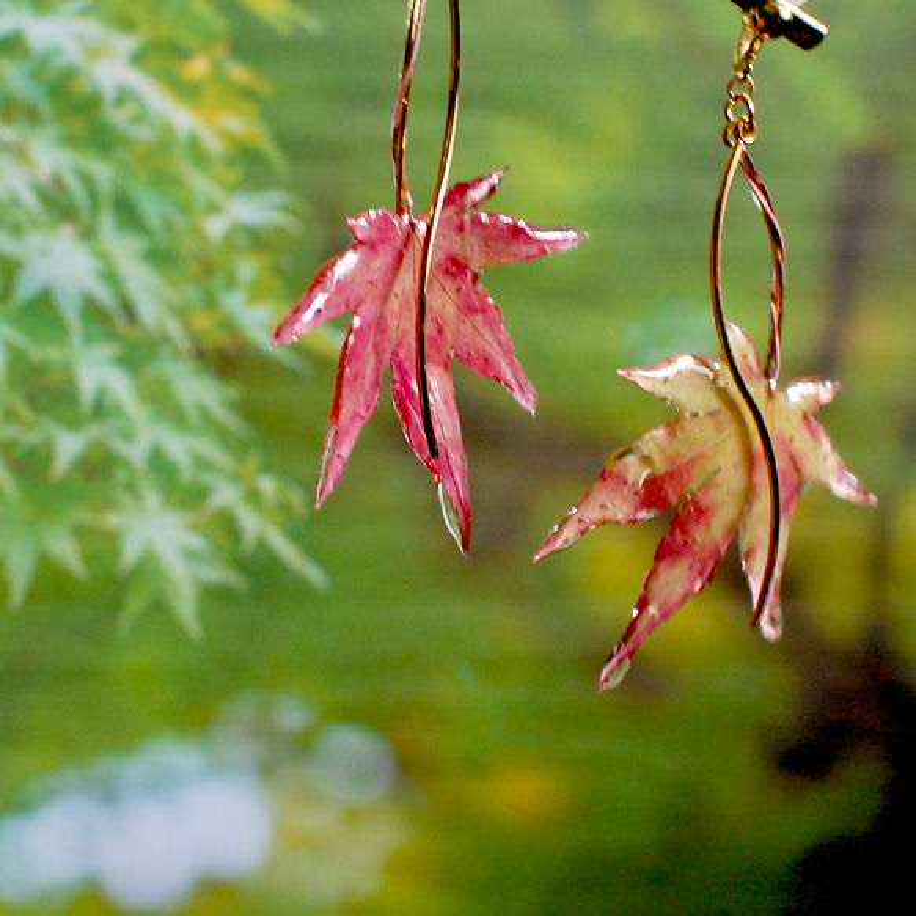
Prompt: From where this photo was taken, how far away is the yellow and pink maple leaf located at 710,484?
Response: 128 millimeters.

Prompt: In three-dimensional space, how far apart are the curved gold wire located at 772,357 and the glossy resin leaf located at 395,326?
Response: 33 millimeters.

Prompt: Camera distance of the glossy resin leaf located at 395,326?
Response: 129 millimeters.

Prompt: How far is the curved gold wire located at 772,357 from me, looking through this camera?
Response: 132 millimeters.

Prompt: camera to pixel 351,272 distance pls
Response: 125 millimeters.

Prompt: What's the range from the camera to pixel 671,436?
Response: 127 millimeters.

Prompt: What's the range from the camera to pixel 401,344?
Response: 129 millimeters.

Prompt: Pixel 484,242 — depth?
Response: 128 millimeters.

